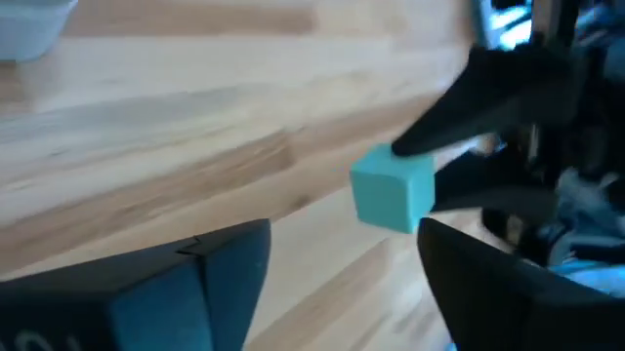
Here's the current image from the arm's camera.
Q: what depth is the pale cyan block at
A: Roughly 14.4 cm
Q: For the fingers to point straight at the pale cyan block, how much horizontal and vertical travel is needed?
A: Right by 2.5 cm, up by 0.6 cm
